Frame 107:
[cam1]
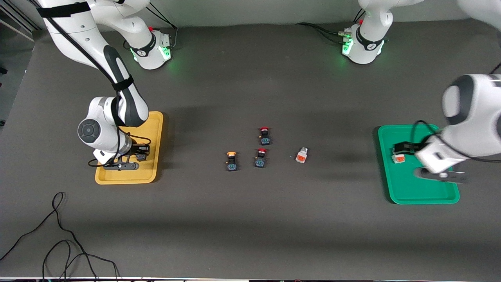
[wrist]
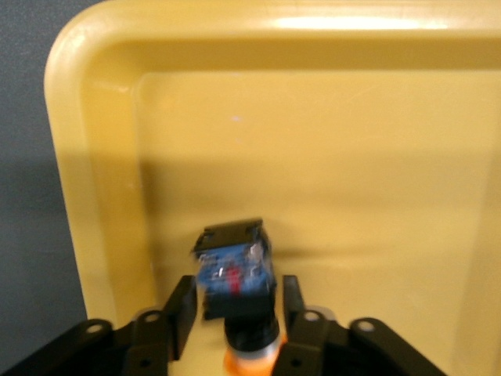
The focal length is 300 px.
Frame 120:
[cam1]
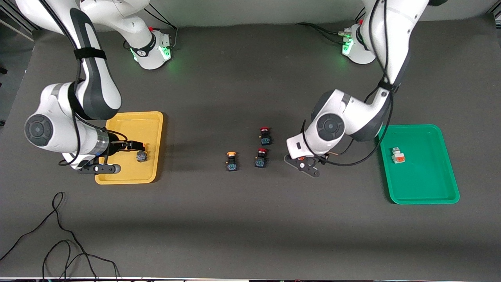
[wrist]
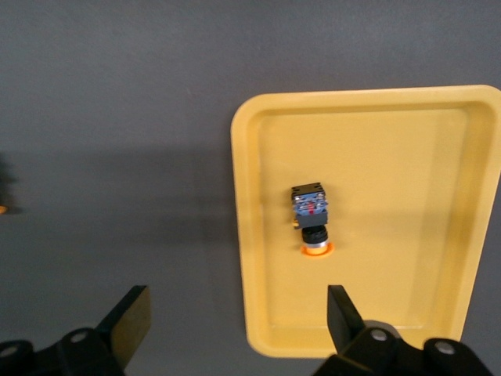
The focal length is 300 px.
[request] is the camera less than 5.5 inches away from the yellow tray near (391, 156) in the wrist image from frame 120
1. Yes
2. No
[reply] 2
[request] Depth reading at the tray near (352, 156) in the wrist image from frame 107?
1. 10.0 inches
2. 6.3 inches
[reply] 2
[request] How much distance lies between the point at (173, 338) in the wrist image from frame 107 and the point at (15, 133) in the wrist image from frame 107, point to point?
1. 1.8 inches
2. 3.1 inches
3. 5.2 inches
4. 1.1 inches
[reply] 3
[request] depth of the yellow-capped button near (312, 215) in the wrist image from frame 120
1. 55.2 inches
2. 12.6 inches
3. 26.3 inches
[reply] 2
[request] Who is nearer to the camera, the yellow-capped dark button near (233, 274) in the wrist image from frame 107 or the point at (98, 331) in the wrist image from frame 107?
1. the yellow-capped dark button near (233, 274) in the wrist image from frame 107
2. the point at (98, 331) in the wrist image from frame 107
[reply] 2
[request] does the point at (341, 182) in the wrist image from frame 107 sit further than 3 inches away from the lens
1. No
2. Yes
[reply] 2
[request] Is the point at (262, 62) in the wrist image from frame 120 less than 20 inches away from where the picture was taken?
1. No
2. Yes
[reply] 2
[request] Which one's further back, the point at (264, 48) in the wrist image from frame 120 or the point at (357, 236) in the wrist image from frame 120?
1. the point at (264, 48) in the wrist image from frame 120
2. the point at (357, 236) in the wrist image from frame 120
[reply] 2
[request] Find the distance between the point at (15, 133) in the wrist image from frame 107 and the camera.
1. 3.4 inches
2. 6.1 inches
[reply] 2
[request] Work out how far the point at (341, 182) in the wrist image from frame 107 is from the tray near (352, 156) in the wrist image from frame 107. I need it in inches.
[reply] 0.6 inches
